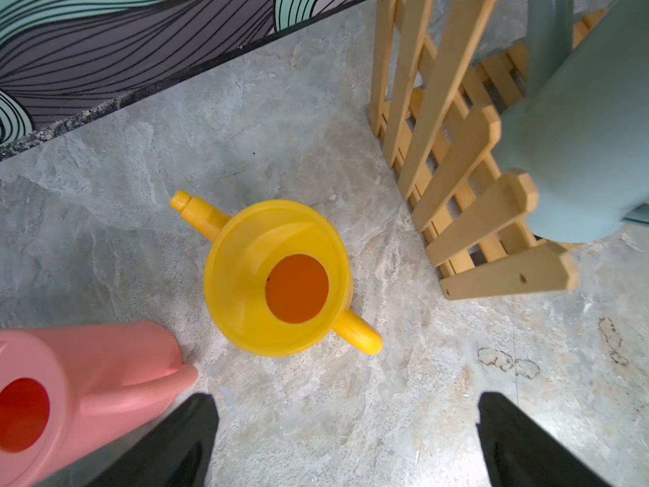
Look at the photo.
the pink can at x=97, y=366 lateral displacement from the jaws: 17.1 cm left.
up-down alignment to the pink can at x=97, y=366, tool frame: 6.5 cm down.
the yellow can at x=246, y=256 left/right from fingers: 6.2 cm left.
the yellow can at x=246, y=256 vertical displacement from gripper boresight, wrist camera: 0.6 cm up.
